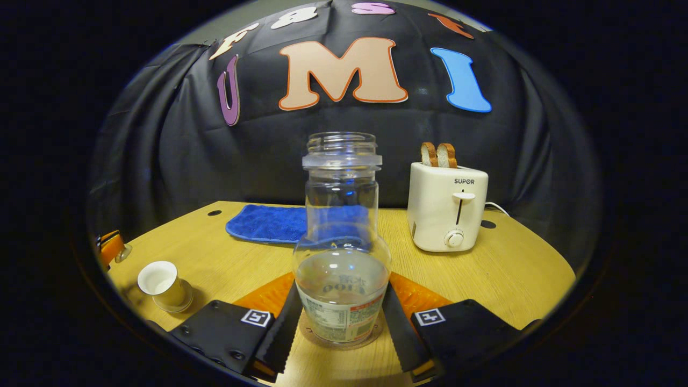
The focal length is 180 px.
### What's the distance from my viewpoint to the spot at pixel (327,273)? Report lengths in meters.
Around 0.07 m.

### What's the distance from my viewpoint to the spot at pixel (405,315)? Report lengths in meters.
Around 0.07 m.

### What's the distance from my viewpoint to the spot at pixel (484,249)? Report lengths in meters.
Around 0.21 m.

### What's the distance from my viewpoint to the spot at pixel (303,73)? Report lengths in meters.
Around 0.33 m.

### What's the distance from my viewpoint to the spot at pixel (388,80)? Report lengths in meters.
Around 0.31 m.

